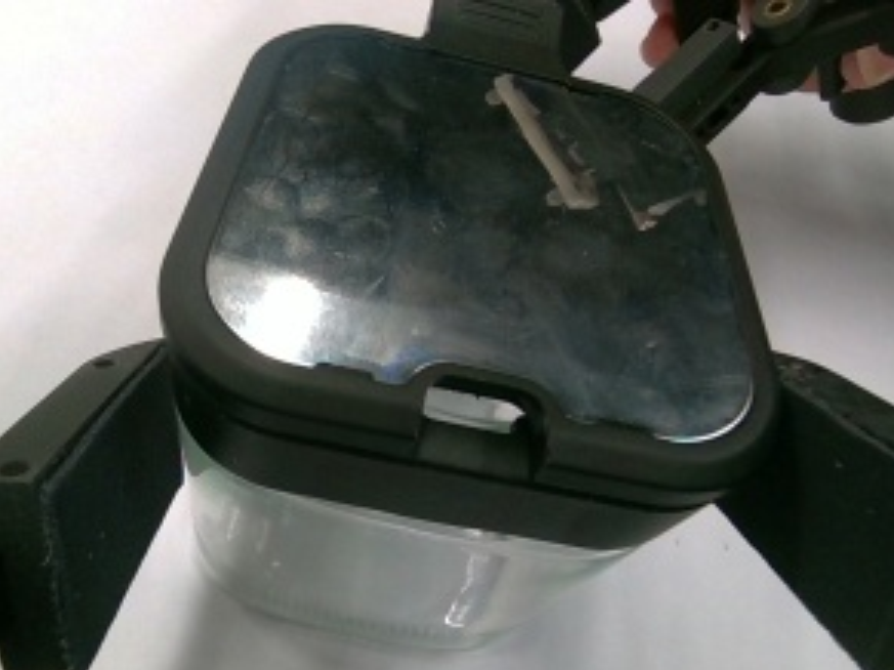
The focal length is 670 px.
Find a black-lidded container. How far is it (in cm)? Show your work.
Pixel: (477, 394)
Edge pixels: (160, 282), (765, 431)
Span in the image = sqrt((765 - 160)**2 + (431 - 282)**2) = 623 px
Physical span ~ 6.3 cm
Distance from the camera = focal length * physical span / span in the image = 670 * 6.3 / 623 = 6.8 cm
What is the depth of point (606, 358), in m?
0.08
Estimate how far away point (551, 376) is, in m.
0.07
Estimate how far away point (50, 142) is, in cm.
20.2
